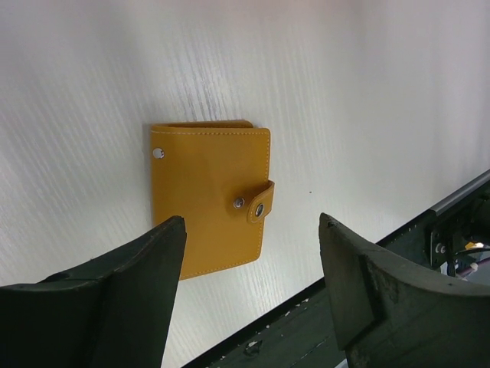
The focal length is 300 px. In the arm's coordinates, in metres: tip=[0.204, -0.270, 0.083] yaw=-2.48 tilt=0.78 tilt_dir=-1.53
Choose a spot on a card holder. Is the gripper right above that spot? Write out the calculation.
Card holder: pixel (208, 199)
Spot straight below the gripper: (208, 194)
Offset right in the image ≈ 0.000 m
Offset up in the image ≈ -0.004 m
Image right, in the arm's axes = (cos(yaw), sin(yaw)) = (cos(-2.48), sin(-2.48)) = (-0.789, -0.614)
Image up, in the arm's axes = (-sin(yaw), cos(yaw)) = (0.614, -0.789)
Move = offset right × image right + offset up × image up = 0.000 × (-0.789, -0.614) + (-0.004) × (0.614, -0.789) = (-0.002, 0.003) m
New position = tip + move = (0.204, -0.270) + (-0.002, 0.003) = (0.202, -0.267) m
Length of the move = √((-0.002)² + 0.003²) = 0.004 m
Lined up (within 0.02 m)? 0.004 < 0.02, so yes
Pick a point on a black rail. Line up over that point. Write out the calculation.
Black rail: pixel (306, 322)
Spot straight below the gripper: (208, 194)
Offset right in the image ≈ 0.105 m
Offset up in the image ≈ -0.155 m
Image right, in the arm's axes = (cos(yaw), sin(yaw)) = (cos(-2.48), sin(-2.48)) = (-0.789, -0.614)
Image up, in the arm's axes = (-sin(yaw), cos(yaw)) = (0.614, -0.789)
Move = offset right × image right + offset up × image up = 0.105 × (-0.789, -0.614) + (-0.155) × (0.614, -0.789) = (-0.178, 0.058) m
New position = tip + move = (0.204, -0.270) + (-0.178, 0.058) = (0.026, -0.212) m
Length of the move = √((-0.178)² + 0.058²) = 0.187 m
Already lined up (within 0.02 m)? 0.187 ≥ 0.02, so no
